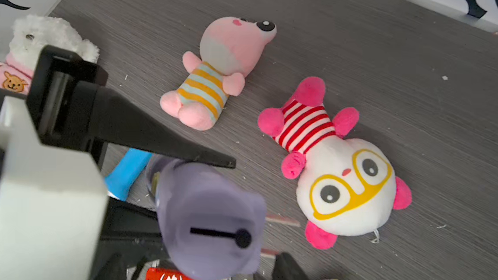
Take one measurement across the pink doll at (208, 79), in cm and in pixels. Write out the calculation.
True size ≈ 17.6 cm
Edge pixels: (182, 122), (245, 19)
Size in pixels = √((245 − 182)² + (122 − 19)²) = 121 px
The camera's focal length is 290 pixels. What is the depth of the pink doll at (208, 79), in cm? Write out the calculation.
Depth = focal length × true size ÷ size in pixels = 290 × 17.6 ÷ 121 = 42.2 cm
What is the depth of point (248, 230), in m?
0.104
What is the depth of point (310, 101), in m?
0.405
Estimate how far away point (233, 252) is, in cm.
10.3
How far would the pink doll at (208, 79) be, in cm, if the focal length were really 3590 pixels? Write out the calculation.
Depth = focal length × true size ÷ size in pixels = 3590 × 17.6 ÷ 121 = 522.2 cm
